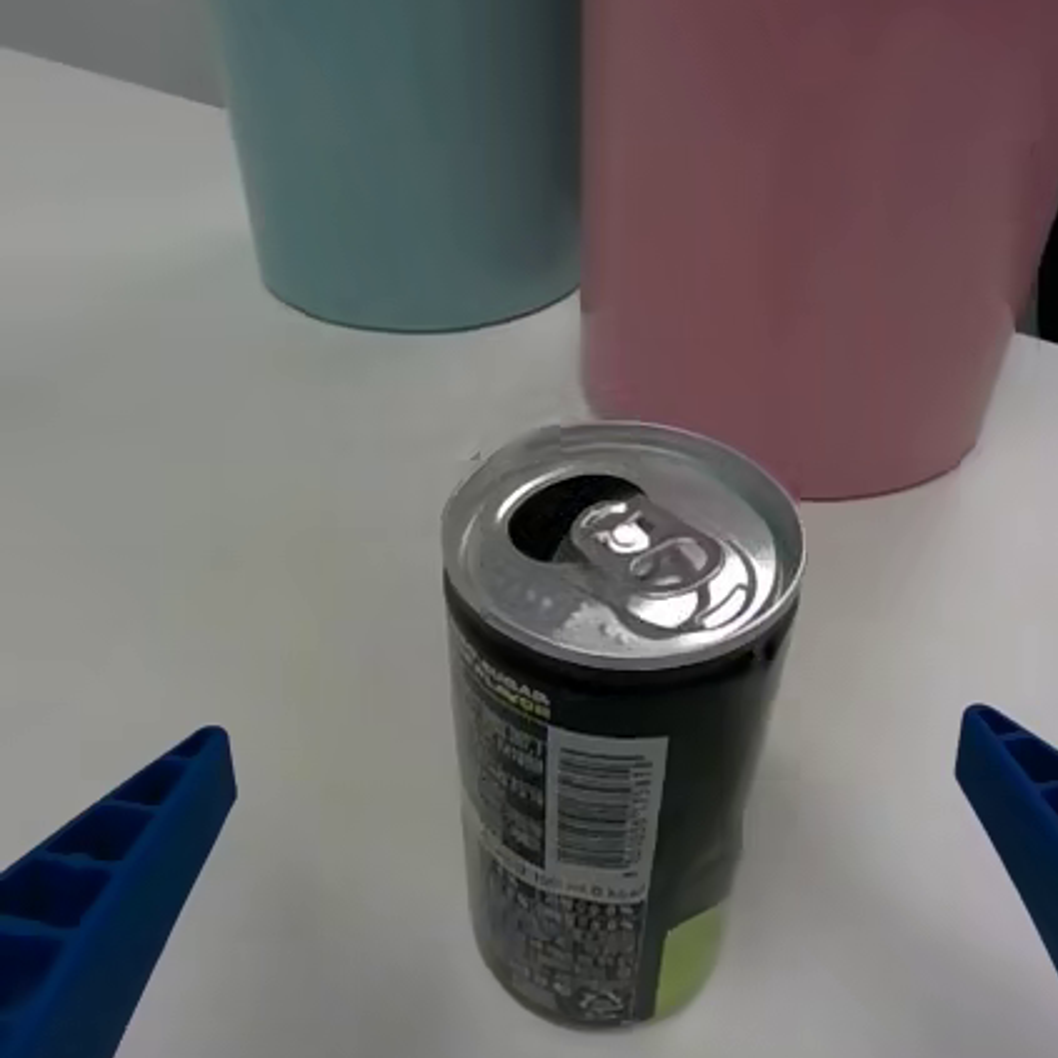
The can has a width of 4.6 cm.
Along the camera's viewing axis, the can is 12.8 cm out.
